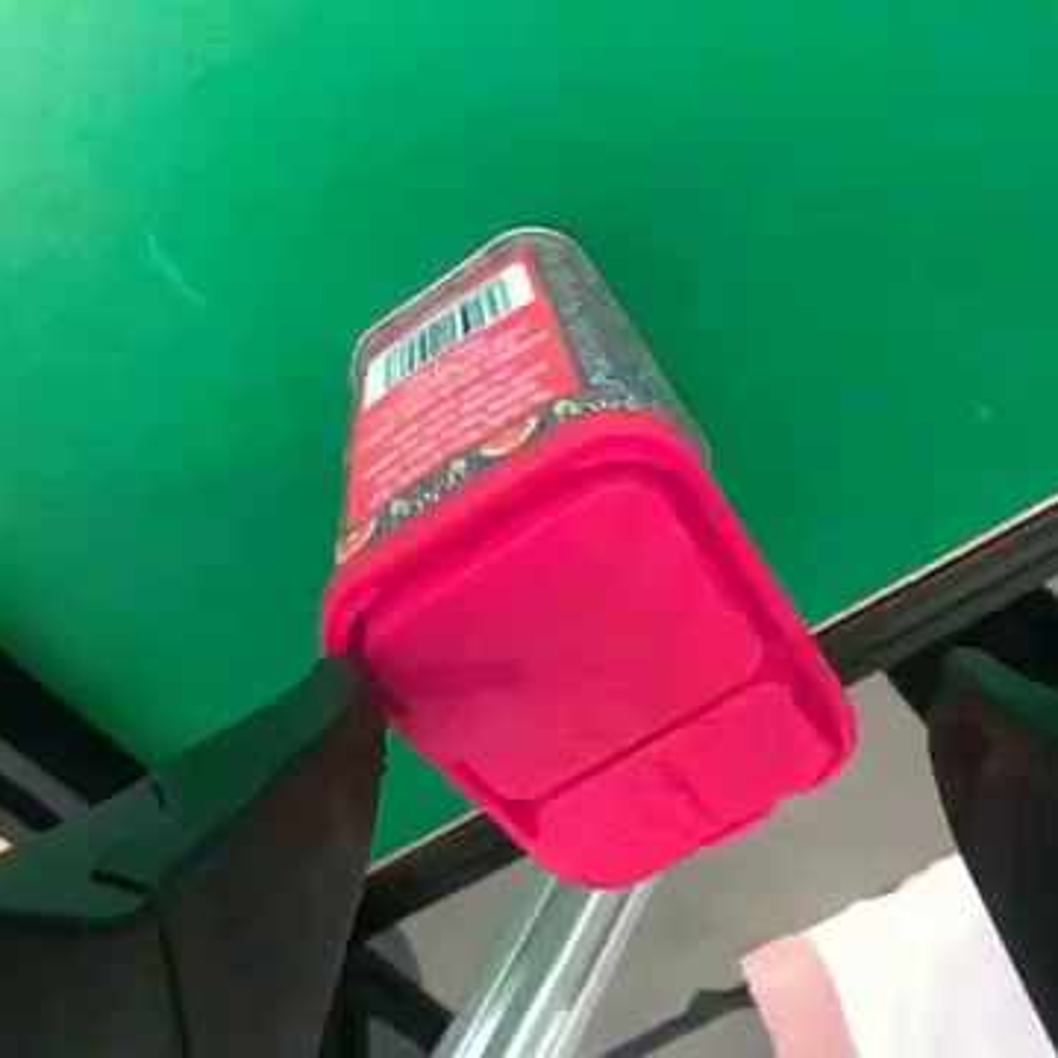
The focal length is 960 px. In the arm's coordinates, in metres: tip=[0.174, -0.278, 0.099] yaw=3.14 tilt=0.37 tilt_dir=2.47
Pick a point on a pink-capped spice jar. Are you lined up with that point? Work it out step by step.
Pink-capped spice jar: pixel (568, 618)
Where the gripper would land: (652, 700)
Gap right in the image ≈ -0.009 m
Gap up in the image ≈ 0.012 m
Image right, in the arm's axes = (cos(yaw), sin(yaw)) = (cos(3.14), sin(3.14)) = (-1.000, 0.002)
Image up, in the arm's axes = (-sin(yaw), cos(yaw)) = (-0.002, -1.000)
Move = gap right × image right + gap up × image up = -0.009 × (-1.000, 0.002) + 0.012 × (-0.002, -1.000) = (0.009, -0.012) m
Target = tip + move = (0.174, -0.278) + (0.009, -0.012) = (0.183, -0.290) m
Distance to move = √(0.009² + (-0.012)²) = 0.015 m
Lined up (within 0.02 m)? 0.015 < 0.02, so yes
